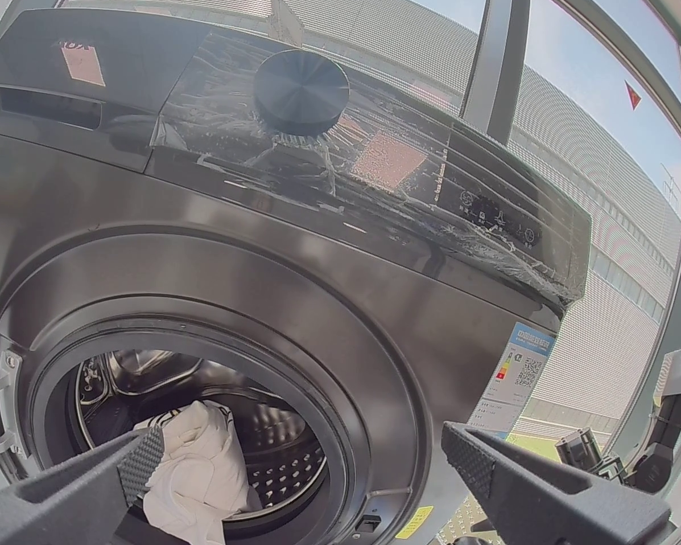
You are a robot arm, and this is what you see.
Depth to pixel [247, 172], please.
180 millimeters from the camera.
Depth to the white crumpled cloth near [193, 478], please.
285 millimeters from the camera.
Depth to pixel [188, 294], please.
195 millimeters from the camera.
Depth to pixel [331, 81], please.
172 millimeters from the camera.
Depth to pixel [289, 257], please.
200 millimeters from the camera.
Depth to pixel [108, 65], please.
142 millimeters from the camera.
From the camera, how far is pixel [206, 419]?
About 377 millimeters from the camera.
